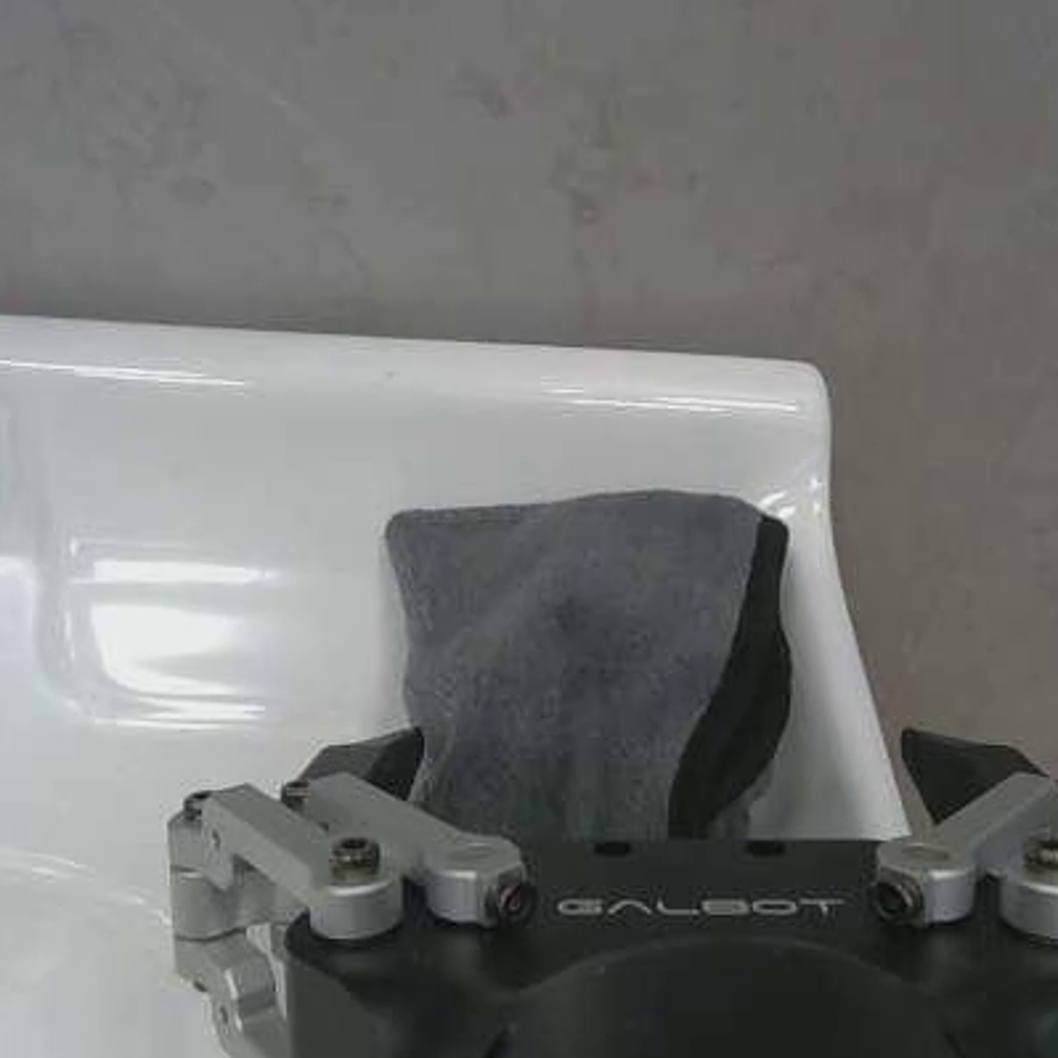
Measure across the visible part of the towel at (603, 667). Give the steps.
Real size: about 8.6 cm
Endpoints: (403, 678), (790, 658)
Size in pixels = sqrt((790 - 403)^2 + (678 - 658)^2) = 388 px
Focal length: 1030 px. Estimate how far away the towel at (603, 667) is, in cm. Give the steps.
Depth = focal length * real size / size in pixels = 1030 * 8.6 / 388 = 22.8 cm
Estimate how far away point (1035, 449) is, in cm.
35.6
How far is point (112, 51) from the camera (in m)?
0.24
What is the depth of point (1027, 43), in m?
0.26
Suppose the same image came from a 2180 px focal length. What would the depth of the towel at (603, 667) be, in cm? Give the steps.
Depth = focal length * real size / size in pixels = 2180 * 8.6 / 388 = 48.3 cm
